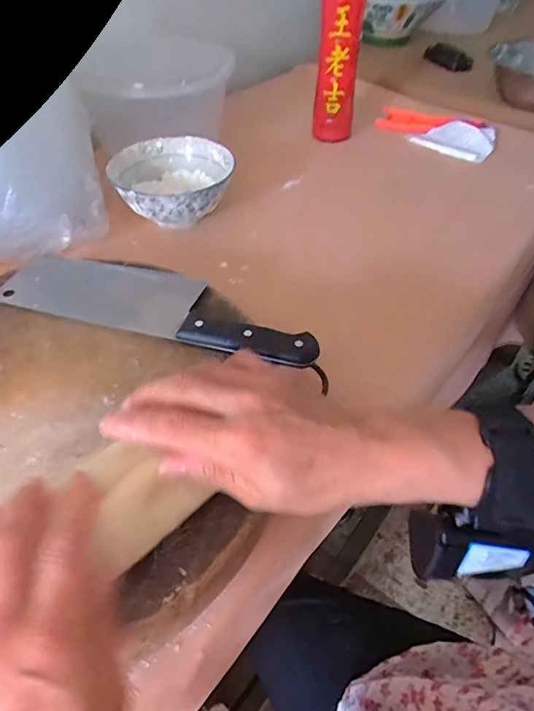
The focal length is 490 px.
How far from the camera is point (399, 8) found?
0.945 metres

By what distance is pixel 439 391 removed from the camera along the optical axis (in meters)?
1.111

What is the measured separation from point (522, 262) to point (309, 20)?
0.519 meters

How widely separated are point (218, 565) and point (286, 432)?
9.4cm

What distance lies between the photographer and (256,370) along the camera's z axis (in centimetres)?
28.5

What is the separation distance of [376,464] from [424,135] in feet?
2.310

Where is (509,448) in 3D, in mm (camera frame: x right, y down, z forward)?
(129, 50, 260)

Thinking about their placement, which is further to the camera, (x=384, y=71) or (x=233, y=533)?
(x=384, y=71)

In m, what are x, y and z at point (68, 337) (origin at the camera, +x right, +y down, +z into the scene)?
(-0.164, -0.015, 0.399)

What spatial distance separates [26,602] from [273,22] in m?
0.932

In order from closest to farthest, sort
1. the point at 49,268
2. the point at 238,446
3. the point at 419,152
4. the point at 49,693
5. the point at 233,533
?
1. the point at 49,693
2. the point at 238,446
3. the point at 233,533
4. the point at 49,268
5. the point at 419,152

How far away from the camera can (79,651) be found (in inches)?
7.36

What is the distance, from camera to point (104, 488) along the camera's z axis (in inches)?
9.93

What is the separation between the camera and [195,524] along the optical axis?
29.2 centimetres

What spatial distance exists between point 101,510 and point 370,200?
0.770 m

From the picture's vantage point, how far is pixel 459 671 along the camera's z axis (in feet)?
1.324

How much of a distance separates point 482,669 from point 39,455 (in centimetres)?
38.7

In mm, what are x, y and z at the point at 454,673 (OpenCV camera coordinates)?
(156, 266, 403)

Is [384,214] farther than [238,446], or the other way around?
[384,214]

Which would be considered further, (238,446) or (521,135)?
(521,135)

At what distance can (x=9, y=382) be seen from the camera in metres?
0.367

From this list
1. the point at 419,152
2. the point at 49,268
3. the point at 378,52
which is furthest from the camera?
the point at 378,52

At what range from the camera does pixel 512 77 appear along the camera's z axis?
2.478ft
